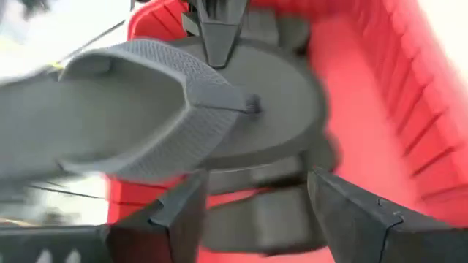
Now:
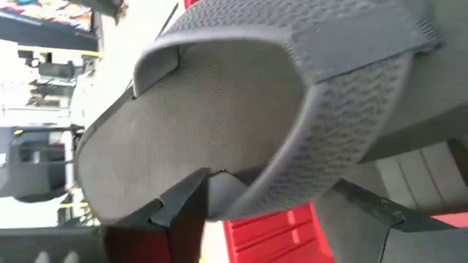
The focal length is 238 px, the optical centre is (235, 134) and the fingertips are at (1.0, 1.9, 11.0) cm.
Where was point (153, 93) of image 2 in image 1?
[77, 83]
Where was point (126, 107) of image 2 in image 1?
[44, 85]
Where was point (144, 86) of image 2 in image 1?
[71, 75]
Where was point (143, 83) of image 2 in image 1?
[72, 73]
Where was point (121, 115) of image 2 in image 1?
[36, 89]
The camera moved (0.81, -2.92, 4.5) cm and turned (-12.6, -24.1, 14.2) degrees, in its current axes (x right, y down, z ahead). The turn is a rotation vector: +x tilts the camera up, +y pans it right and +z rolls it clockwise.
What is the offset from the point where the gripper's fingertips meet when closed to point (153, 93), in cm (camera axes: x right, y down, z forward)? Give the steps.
Same point in image 1: (77, 83)
Lens distortion: small
Corrected for the turn = (77, 83) rotated by (12.6, 24.1, -14.2) degrees = (178, 64)
Disparity in y = 64 - 93 = -29 px
Pixels from centre = 64 - 134 = -70 px
Depth = (focal length * move down - pixels from centre * move ahead) / disparity = (238 * (-2.92) - (-70) * 4.5) / (-29) = (-694.96 - (-315)) / (-29) = -379.96 / (-29) = 13.1 cm
Right of the camera = (x - centre x) * depth / focal length = (153 - 235) * 13.1 / 238 = -4.5 cm
Down from the camera = (y - centre y) * depth / focal length = (93 - 134) * 13.1 / 238 = -2.3 cm
From the fingertips = (right, down, depth) - fingertips = (-4.5, -2.3, 13.1) - (1.0, 1.9, 11.0) = (-5.5, -4.2, 2.1) cm
Between the fingers? no
